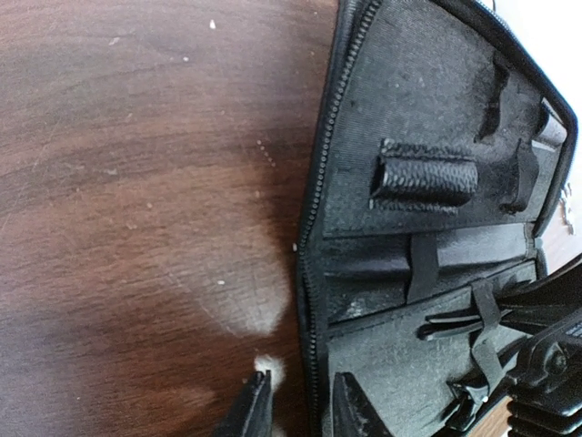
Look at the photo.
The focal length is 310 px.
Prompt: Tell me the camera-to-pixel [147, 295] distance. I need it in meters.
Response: 0.083 m

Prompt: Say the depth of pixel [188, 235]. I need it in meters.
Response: 0.091 m

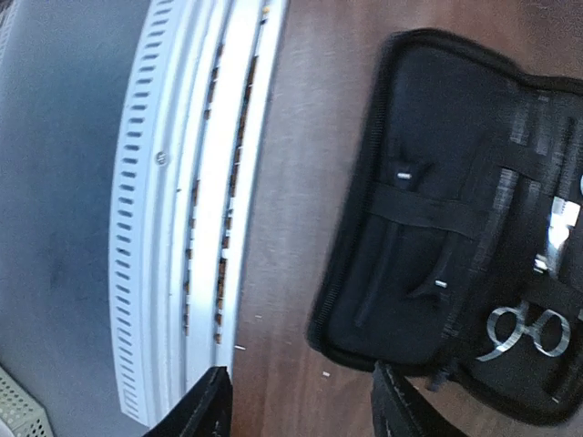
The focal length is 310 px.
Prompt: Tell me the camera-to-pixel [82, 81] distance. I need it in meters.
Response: 0.238 m

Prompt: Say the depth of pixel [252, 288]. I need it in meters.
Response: 0.214 m

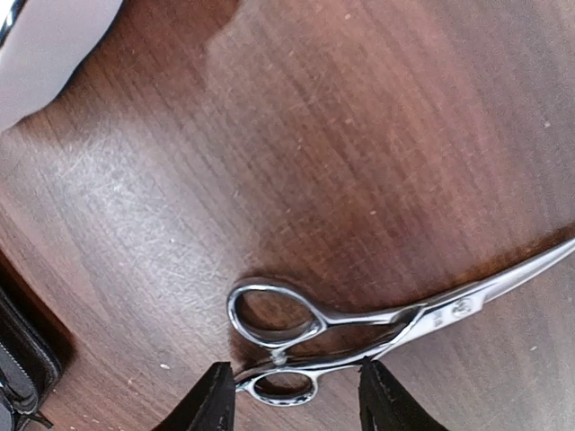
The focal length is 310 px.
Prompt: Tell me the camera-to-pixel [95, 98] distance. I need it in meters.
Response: 0.076 m

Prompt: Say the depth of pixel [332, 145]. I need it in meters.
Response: 0.079 m

